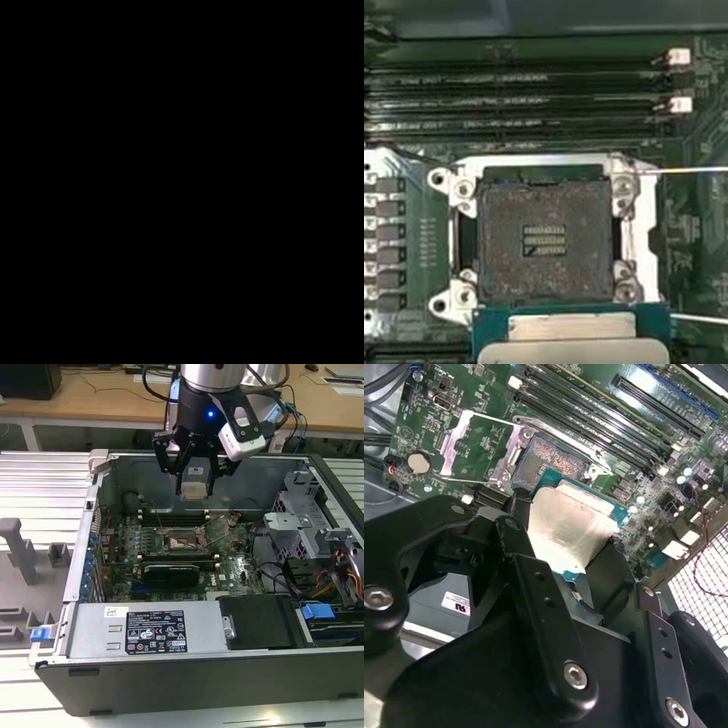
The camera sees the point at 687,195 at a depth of 310 millimetres.
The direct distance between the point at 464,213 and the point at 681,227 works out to 96 millimetres.
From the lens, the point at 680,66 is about 301 millimetres away.
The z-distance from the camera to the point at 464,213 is 307 millimetres.
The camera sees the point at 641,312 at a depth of 165 millimetres.
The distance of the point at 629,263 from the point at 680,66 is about 88 millimetres.
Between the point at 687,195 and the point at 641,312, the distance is 152 millimetres.
